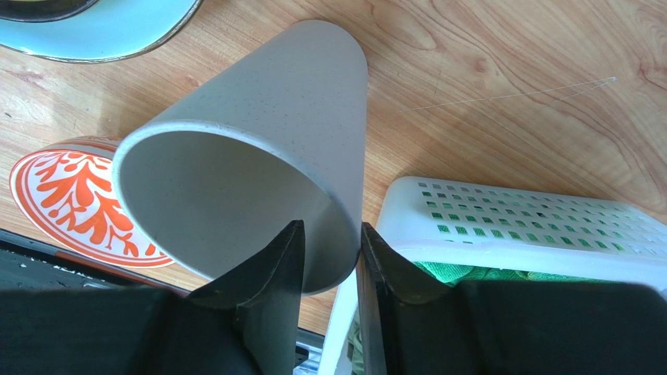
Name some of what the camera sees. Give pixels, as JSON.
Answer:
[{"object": "beige cup", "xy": [258, 140]}]

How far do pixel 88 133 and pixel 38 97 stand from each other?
0.119ft

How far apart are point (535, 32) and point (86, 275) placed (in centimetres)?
47.9

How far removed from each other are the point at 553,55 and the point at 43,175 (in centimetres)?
33.4

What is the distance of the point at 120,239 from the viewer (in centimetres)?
26.9

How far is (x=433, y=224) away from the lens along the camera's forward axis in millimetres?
184

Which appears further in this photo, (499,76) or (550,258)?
(499,76)

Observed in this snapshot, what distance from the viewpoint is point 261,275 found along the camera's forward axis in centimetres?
8.3

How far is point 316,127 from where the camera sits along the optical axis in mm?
107

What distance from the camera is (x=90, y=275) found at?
0.38 meters

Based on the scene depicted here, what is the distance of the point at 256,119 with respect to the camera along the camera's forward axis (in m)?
0.10

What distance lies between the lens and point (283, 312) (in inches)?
3.41

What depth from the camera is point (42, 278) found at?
15.28 inches

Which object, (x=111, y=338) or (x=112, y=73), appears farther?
(x=112, y=73)

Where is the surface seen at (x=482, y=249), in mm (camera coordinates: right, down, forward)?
(73, 30, 159)

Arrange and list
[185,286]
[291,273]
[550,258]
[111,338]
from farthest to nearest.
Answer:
[185,286] → [550,258] → [291,273] → [111,338]

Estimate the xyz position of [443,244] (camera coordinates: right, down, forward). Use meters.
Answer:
(0.054, 0.027, 0.159)

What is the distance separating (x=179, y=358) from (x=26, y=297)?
0.054 feet
